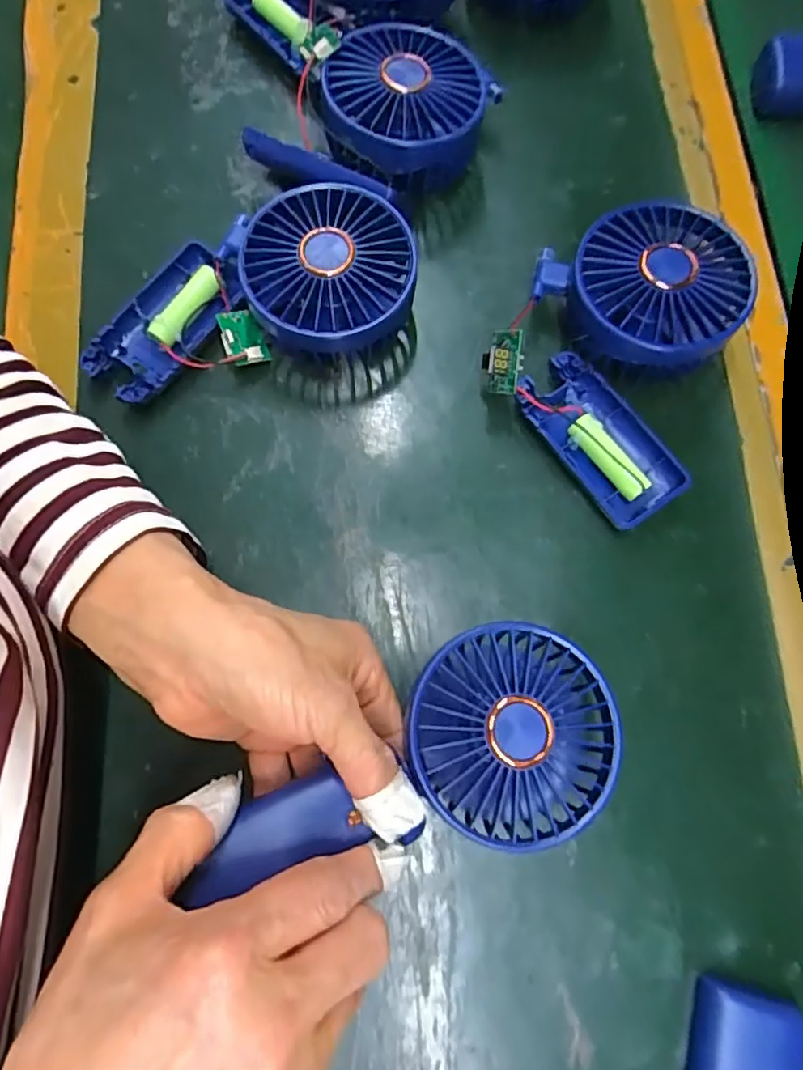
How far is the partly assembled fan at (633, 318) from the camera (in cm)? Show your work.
Edges: (717, 218), (569, 474)
Physical size ≈ 15.1 cm
Size in pixels = √((717 - 569)² + (474 - 218)²) = 296 px
Focal length ≈ 600 px
Distance = focal length × physical size / size in pixels = 600 × 15.1 / 296 = 30.6 cm
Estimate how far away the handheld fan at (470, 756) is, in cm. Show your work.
Edges: (195, 867), (610, 793)
Physical size ≈ 16.8 cm
Size in pixels = √((610 - 195)² + (867 - 793)²) = 422 px
Distance = focal length × physical size / size in pixels = 600 × 16.8 / 422 = 23.9 cm
